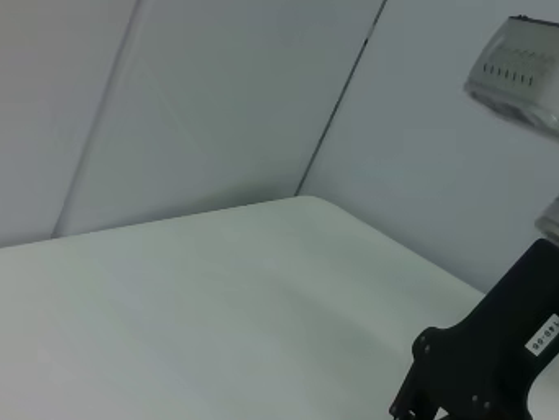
* **3D distance between the spot at pixel (22, 345) and the spot at pixel (275, 49) (centimetres):** 36.8
* **3D distance between the spot at pixel (213, 35) and the spot at pixel (425, 347) (centimetres):** 33.7
* **3D distance between the spot at pixel (482, 200) and the spot at pixel (371, 111) (centimetres):** 13.7
* **distance camera to the spot at pixel (275, 49) (centimetres):** 81.1
* **depth of the spot at pixel (22, 345) (centimetres):** 53.6
* **measured depth of the spot at pixel (102, 329) (centimetres):** 58.7
